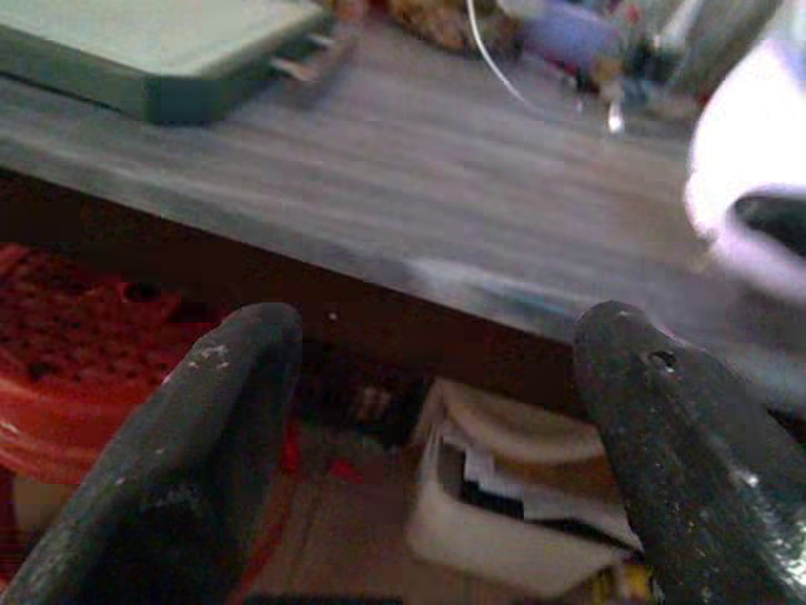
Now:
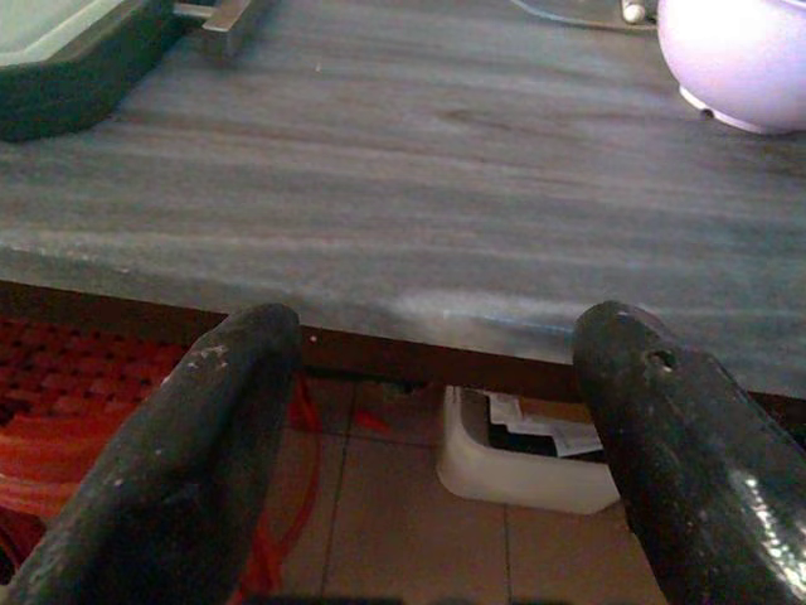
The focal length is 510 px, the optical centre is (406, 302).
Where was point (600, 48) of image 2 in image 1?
[585, 142]
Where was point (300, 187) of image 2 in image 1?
[350, 187]
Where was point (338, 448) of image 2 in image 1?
[311, 494]
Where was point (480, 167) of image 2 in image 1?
[482, 198]
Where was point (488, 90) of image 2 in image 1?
[494, 153]
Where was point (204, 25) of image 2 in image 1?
[289, 77]
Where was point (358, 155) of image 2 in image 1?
[393, 176]
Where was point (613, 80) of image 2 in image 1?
[592, 163]
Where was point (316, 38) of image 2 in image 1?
[369, 99]
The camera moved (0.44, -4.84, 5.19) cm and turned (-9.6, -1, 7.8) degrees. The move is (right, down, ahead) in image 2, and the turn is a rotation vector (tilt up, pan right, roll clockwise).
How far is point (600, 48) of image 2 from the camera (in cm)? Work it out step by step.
Same point in image 1: (585, 142)
Lens distortion: small
Corrected for the turn = (585, 142) rotated by (9.6, 1, -7.8) degrees = (578, 15)
Shift in y = 15 - 48 = -33 px
Pixels from centre = 15 - 302 = -287 px
Depth = (focal length · move down - pixels from centre · move ahead) / shift = (510 · (-4.84) - (-287) · 5.19) / (-33) = (-2468.4 - (-1489.53)) / (-33) = -978.87 / (-33) = 29.7 cm
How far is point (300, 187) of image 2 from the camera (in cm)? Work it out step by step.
Same point in image 1: (350, 187)
Lens distortion: small
Corrected for the turn = (350, 187) rotated by (9.6, 1, -7.8) degrees = (334, 102)
Shift in y = 102 - 187 = -85 px
Pixels from centre = 102 - 302 = -200 px
Depth = (focal length · move down - pixels from centre · move ahead) / shift = (510 · (-4.84) - (-200) · 5.19) / (-85) = (-2468.4 - (-1038)) / (-85) = -1430.4 / (-85) = 16.8 cm
